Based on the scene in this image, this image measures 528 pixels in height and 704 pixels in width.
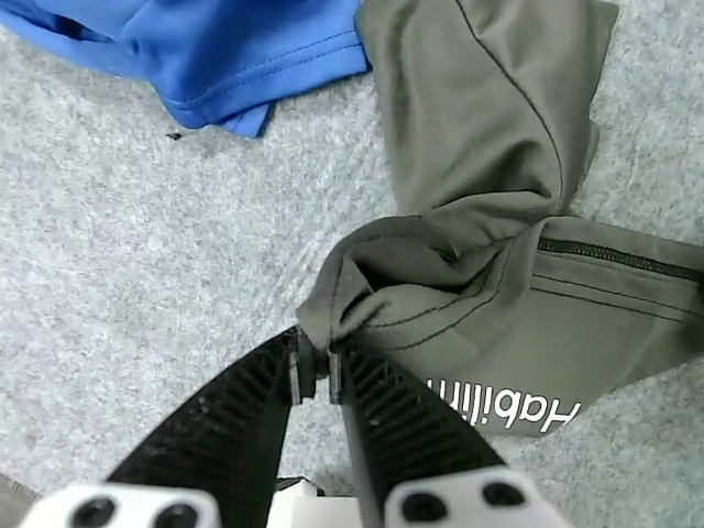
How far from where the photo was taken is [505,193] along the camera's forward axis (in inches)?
9.03

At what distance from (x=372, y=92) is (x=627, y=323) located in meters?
0.164

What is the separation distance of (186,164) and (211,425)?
0.617ft

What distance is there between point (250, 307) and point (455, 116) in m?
0.142

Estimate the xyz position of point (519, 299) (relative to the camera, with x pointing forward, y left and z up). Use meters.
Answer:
(0.225, -0.082, -0.019)

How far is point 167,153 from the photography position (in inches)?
10.04

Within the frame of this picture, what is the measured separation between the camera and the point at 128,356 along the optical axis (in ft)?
0.899

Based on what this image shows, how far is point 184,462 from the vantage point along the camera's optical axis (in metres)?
0.084

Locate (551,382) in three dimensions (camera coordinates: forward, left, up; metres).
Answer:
(0.232, -0.099, -0.058)

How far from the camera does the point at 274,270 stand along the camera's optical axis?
0.265 m

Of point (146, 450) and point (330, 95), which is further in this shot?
point (330, 95)

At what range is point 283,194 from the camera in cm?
25.7

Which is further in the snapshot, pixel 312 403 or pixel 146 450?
pixel 312 403

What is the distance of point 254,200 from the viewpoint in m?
0.258

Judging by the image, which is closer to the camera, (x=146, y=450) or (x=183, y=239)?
(x=146, y=450)

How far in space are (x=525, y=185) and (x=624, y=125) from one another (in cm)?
6.3

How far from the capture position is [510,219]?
230 millimetres
